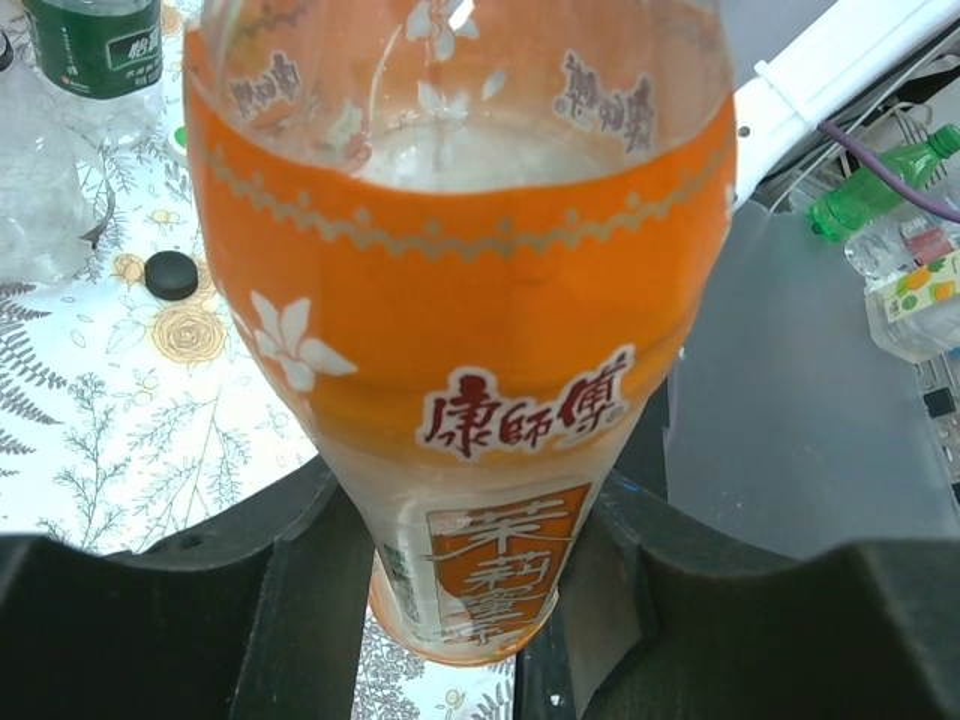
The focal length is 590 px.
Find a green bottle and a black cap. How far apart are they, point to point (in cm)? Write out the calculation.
Green bottle: pixel (861, 198), depth ≈ 68.3 cm
Black cap: pixel (171, 278), depth ≈ 35.6 cm
Gap across the image ≈ 65.9 cm
Depth gap = 68.3 - 35.6 = 32.7 cm
Straight-line distance = √(gap across the image² + depth gap²) = √(65.9² + 32.7²) = 73.6 cm
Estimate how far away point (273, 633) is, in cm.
6.8
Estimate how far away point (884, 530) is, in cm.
54.0
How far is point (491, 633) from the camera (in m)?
0.12
